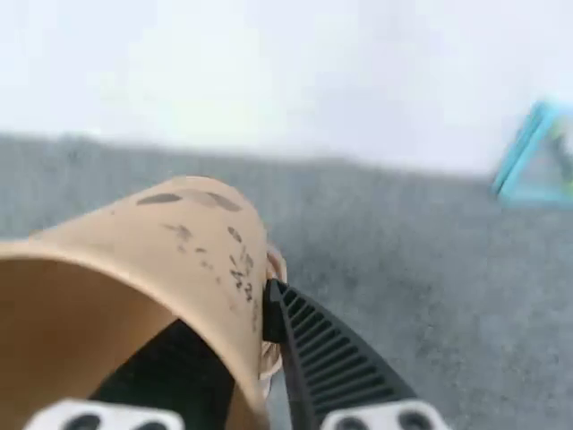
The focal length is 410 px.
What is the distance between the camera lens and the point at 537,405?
13.18 inches

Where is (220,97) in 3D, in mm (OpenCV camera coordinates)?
(-63, -116, 416)

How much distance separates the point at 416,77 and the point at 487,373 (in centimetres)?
26.6

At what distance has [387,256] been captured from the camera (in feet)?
1.28

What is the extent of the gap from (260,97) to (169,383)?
1.180ft

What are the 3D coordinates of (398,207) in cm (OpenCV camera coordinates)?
(11.8, -0.4, 41.4)

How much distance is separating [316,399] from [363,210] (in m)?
0.34

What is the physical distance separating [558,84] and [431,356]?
271mm

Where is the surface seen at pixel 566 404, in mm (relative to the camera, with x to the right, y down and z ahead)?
(235, 161, 334)

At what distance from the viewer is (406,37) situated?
0.34 meters

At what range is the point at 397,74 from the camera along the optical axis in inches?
14.75

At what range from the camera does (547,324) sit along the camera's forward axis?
36.5cm

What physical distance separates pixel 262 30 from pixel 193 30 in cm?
6.1

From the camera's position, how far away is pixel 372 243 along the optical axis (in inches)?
15.56

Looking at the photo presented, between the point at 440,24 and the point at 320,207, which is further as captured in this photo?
the point at 320,207

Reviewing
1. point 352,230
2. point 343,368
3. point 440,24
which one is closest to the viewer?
point 343,368

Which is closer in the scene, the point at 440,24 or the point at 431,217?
the point at 440,24

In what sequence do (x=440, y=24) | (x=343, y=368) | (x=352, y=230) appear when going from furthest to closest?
1. (x=352, y=230)
2. (x=440, y=24)
3. (x=343, y=368)

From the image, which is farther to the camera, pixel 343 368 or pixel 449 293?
pixel 449 293

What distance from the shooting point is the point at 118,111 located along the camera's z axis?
0.45 meters

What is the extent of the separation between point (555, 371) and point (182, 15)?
0.44m

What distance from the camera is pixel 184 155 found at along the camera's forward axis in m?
0.44

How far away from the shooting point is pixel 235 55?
14.64 inches
